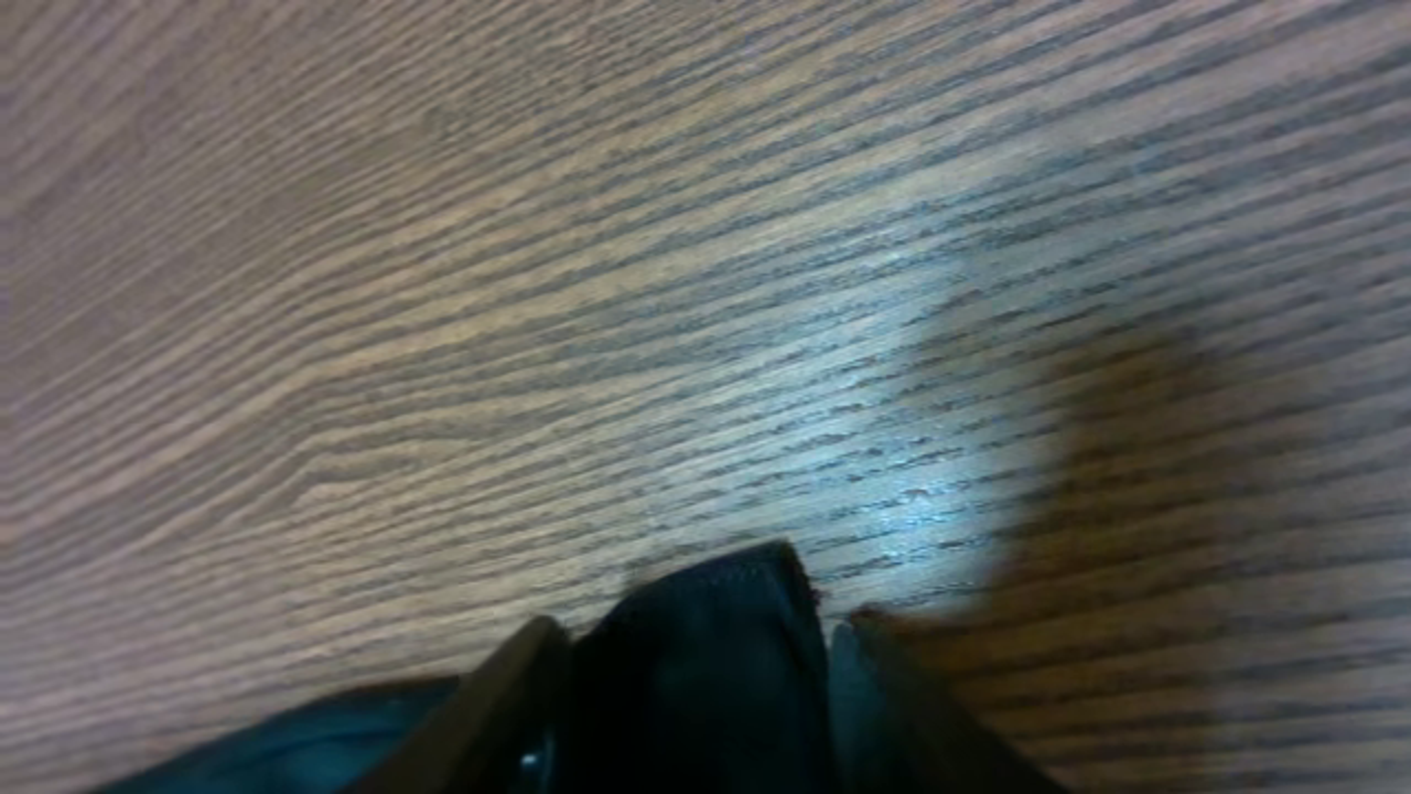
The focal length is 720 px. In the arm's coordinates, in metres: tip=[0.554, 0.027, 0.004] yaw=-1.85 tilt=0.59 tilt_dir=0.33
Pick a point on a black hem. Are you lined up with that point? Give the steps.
Black hem: pixel (706, 706)
Spot straight below the gripper: (726, 633)
Error right in the picture: about -0.004 m
Error up in the picture: about -0.012 m
Picture right, in the arm's axes = (cos(yaw), sin(yaw)) = (cos(-1.85), sin(-1.85)) = (-0.276, -0.961)
Picture up, in the arm's axes = (-sin(yaw), cos(yaw)) = (0.961, -0.276)
Move = error right * picture right + error up * picture up = -0.004 * (-0.276, -0.961) + (-0.012) * (0.961, -0.276) = (-0.010, 0.007) m
New position = tip + move = (0.554, 0.027) + (-0.010, 0.007) = (0.544, 0.034) m
Distance to move = sqrt((-0.010)^2 + 0.007^2) = 0.012 m
Lined up (within 0.02 m)? 0.012 < 0.02, so yes
